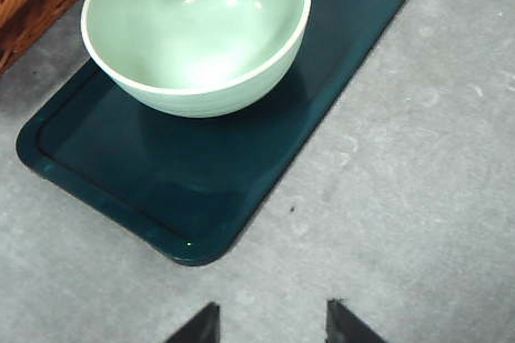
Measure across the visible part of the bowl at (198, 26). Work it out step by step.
Real size ≈ 12.4 cm
Opposite edges: (89, 53), (310, 9)
Apparent size = sqrt((310 - 89)^2 + (53 - 9)^2) = 225 px
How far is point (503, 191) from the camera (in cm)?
29.4
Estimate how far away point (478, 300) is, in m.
0.268
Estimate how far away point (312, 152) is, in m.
0.315
